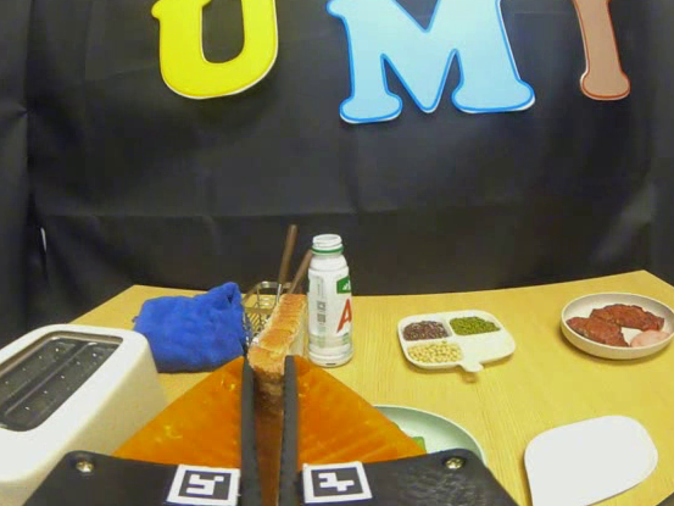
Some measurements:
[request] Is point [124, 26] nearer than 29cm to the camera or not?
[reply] No
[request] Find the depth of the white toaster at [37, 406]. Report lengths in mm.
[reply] Approximately 190mm
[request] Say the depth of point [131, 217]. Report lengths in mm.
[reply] Approximately 811mm
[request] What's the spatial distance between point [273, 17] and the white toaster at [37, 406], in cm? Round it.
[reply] Approximately 79cm
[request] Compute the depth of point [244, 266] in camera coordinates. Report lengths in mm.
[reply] Approximately 799mm
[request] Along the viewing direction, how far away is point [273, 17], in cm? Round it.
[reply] Approximately 64cm
